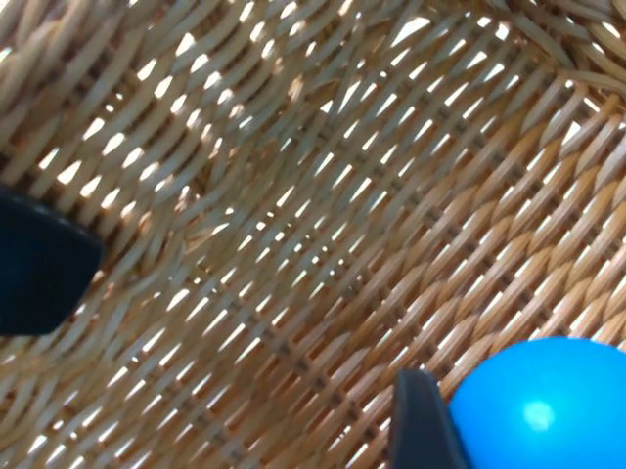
**Can you tell how far pixel (81, 315) is from the camera?**
13.5 centimeters

**Measure pixel (23, 278) to pixel (141, 241), straight line.**
2.6 centimeters

**Judge whether pixel (117, 224) lies more than 7.2 centimeters away from the camera. Return a boolean.**
true

**distance from camera to pixel (600, 372)?**
9.4 centimeters

**Which lies at a shorter distance from the camera: pixel (430, 447) or pixel (141, 241)?**
pixel (430, 447)

